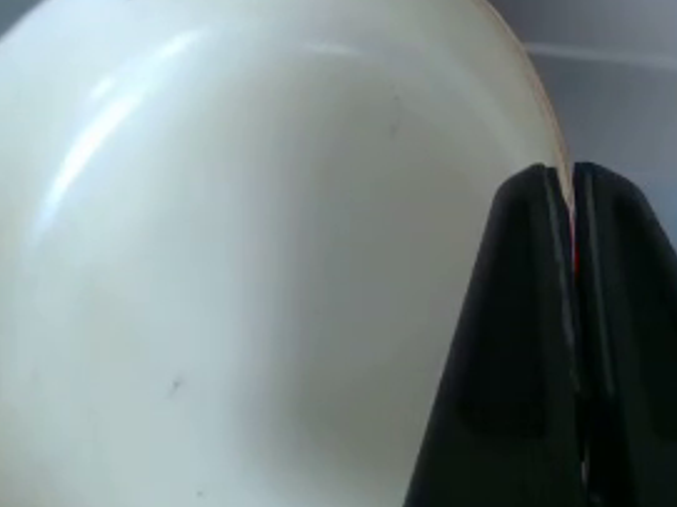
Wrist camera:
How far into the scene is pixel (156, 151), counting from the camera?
19.4 centimetres

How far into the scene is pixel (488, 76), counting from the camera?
14.4 centimetres

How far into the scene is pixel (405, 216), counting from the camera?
16.5 centimetres

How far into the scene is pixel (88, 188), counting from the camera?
19.7 centimetres

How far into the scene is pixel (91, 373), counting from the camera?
19.0 centimetres

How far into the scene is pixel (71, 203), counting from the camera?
19.8 centimetres

